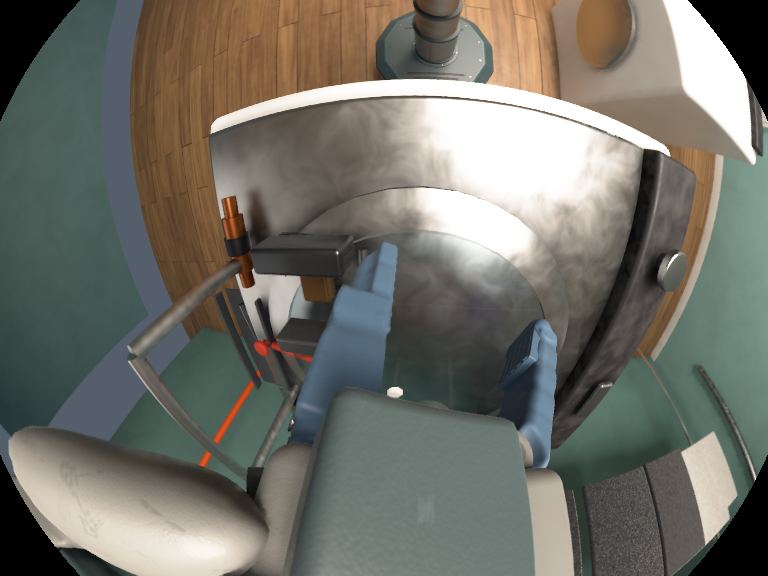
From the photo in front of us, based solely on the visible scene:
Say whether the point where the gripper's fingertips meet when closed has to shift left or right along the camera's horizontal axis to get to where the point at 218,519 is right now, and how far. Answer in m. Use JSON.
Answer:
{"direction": "left", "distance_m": 0.027}

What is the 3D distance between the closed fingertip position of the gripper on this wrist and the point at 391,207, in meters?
0.166

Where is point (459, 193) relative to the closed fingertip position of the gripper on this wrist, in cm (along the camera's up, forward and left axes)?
(10.1, 12.6, -8.6)

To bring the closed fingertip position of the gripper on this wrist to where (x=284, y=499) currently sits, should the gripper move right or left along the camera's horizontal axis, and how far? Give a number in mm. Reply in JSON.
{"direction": "left", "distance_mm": 20}

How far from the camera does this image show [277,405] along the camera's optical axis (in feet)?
4.764

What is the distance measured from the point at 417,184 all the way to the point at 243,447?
1.646m

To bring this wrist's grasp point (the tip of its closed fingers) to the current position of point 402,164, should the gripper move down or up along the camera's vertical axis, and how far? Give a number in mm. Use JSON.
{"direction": "up", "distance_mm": 142}

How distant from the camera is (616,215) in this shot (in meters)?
0.253

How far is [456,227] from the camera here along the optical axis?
11.36 inches

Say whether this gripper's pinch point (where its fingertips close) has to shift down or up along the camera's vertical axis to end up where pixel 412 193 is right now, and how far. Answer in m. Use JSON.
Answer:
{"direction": "up", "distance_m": 0.101}

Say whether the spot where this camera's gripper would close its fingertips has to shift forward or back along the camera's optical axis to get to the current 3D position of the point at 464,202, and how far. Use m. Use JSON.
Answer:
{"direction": "forward", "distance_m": 0.128}

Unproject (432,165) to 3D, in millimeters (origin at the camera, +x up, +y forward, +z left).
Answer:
(151, 282, -60)

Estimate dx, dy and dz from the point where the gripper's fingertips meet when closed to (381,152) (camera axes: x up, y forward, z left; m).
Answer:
(0.158, 0.133, 0.007)

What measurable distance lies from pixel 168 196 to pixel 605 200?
2502mm

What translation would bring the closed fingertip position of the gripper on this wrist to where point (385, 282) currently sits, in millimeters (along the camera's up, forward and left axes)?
(-9, -44, 3)

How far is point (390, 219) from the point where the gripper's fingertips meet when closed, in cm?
16.4

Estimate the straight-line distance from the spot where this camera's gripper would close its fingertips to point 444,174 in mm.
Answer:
200

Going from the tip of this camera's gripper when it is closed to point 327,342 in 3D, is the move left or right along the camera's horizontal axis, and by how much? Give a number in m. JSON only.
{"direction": "left", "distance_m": 0.020}

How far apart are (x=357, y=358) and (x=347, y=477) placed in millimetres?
47

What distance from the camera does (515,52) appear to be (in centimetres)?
74.5
